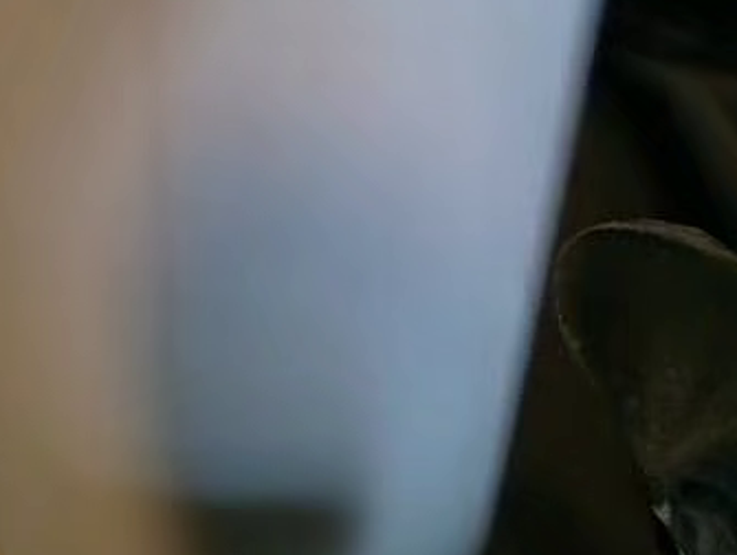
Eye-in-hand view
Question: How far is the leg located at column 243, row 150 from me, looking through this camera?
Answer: 5.0 centimeters from the camera.

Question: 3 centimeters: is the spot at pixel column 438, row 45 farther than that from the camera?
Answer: yes

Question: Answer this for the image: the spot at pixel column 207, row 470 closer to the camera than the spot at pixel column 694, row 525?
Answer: yes

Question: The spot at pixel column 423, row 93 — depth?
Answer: Its depth is about 5.3 centimeters.

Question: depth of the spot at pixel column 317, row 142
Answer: Roughly 5.1 centimeters.

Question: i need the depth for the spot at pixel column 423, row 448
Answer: 6.6 centimeters or so.

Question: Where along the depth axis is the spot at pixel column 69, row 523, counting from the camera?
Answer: Looks like 6.4 centimeters.

